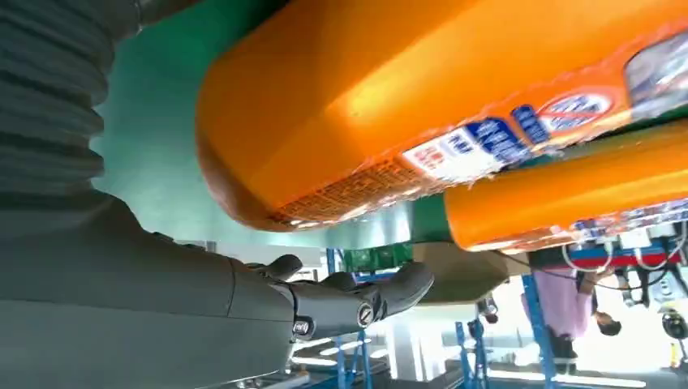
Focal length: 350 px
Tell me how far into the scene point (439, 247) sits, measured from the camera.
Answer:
69.7 centimetres.
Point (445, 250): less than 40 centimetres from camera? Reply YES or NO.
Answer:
NO.
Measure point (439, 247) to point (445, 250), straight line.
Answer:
1.4 centimetres.
